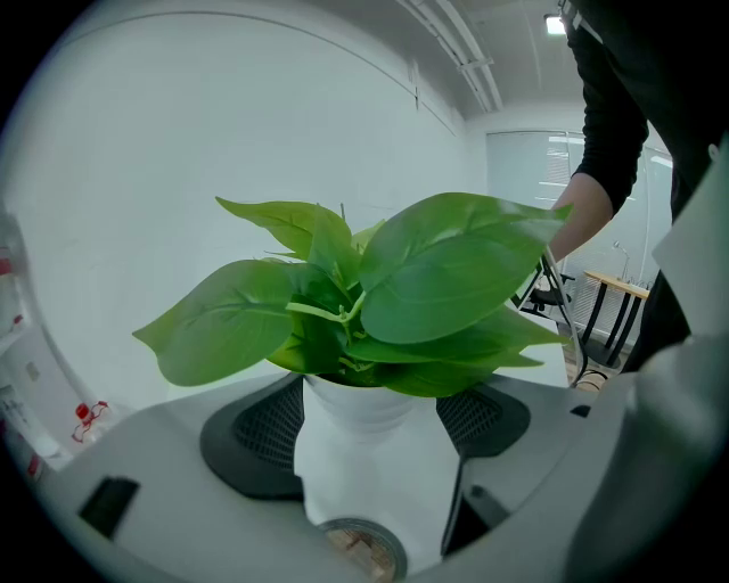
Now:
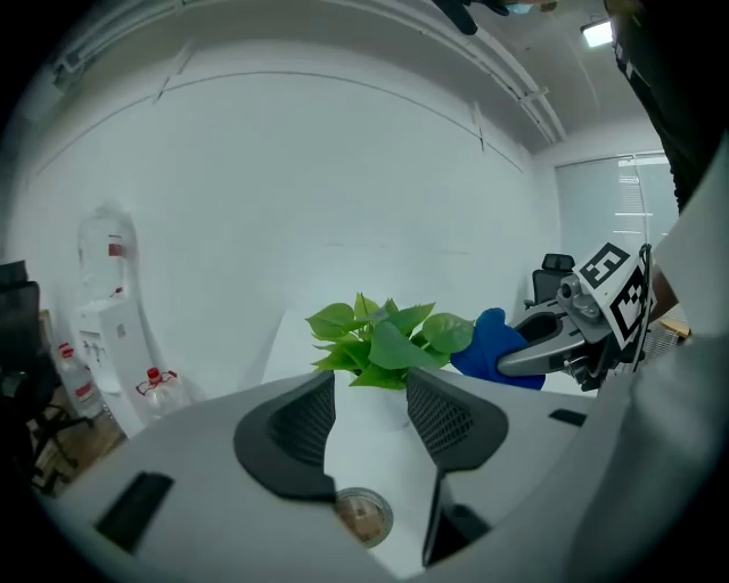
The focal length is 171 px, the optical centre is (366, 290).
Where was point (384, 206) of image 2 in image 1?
[310, 154]
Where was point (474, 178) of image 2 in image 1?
[410, 132]
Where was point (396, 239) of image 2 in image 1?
[326, 191]
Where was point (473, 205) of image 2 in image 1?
[407, 159]
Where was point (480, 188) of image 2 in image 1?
[415, 143]
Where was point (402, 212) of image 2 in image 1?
[331, 161]
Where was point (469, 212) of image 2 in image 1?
[404, 166]
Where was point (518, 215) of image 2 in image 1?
[451, 174]
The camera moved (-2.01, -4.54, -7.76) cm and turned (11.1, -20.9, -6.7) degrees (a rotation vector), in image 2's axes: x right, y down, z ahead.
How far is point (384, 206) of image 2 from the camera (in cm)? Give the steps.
Match in image 1: (310, 154)
Lens distortion: too large to triangulate
Depth ≈ 87.0 cm
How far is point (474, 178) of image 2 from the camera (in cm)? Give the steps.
Match in image 1: (410, 132)
Lens distortion: too large to triangulate
Depth ≈ 108.6 cm
